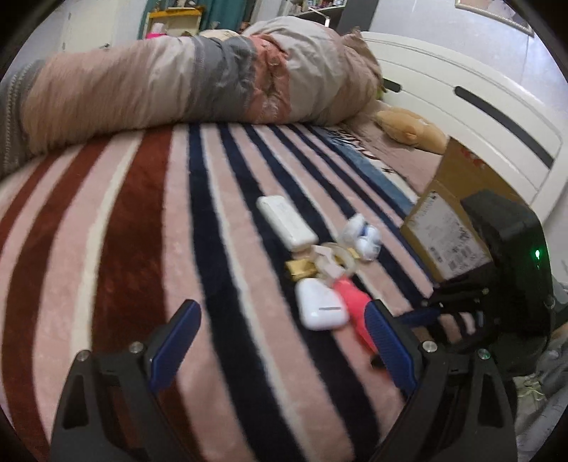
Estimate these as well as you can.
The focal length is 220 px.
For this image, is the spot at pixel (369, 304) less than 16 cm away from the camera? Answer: yes
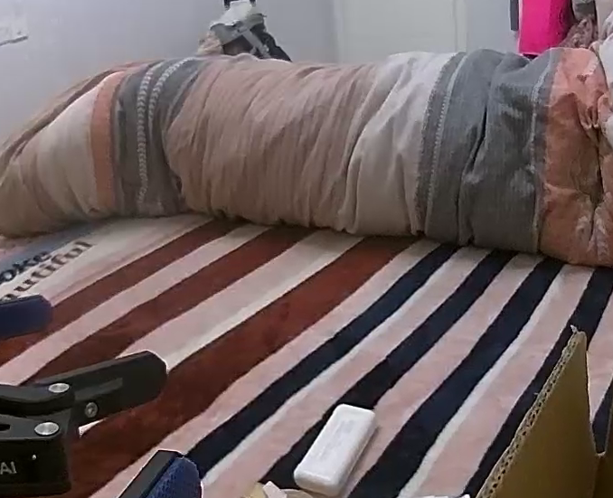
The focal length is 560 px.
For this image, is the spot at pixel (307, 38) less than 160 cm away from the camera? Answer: no
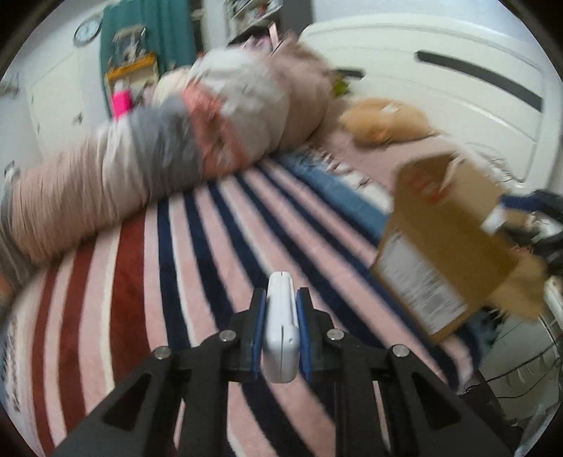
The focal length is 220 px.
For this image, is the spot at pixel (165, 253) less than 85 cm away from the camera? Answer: yes
